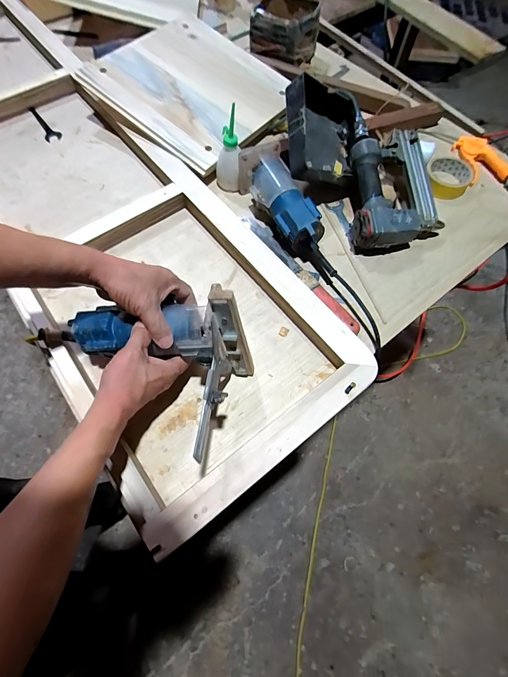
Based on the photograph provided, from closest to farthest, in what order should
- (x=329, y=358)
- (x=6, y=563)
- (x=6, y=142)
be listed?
(x=6, y=563), (x=329, y=358), (x=6, y=142)

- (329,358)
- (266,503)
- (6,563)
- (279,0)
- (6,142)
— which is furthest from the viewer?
(266,503)

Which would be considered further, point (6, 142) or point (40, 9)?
point (40, 9)

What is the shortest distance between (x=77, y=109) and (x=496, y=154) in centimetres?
91.4

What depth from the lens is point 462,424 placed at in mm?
1184

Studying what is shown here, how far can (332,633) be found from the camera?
94.3 centimetres

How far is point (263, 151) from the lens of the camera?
57.0cm

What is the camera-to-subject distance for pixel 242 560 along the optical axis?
102.0cm

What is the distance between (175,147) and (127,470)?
1.896ft

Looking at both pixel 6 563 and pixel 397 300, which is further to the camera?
pixel 397 300

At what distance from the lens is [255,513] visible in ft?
3.578

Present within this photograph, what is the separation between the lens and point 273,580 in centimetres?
100.9

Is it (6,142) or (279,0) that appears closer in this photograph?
(6,142)

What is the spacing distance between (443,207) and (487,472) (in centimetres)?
96.9

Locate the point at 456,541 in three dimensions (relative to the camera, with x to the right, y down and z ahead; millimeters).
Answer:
(644, 647, 1029)

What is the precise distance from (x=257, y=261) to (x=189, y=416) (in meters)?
0.269

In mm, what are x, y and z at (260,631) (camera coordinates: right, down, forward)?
(19, 878, 957)

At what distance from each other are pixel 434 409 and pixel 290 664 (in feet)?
3.058

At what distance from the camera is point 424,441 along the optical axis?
117.2 cm

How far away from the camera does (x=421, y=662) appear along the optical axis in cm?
91.1

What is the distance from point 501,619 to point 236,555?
791 mm

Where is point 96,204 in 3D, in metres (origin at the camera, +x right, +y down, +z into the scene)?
(-0.310, -0.263, 0.618)

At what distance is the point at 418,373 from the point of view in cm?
128.5
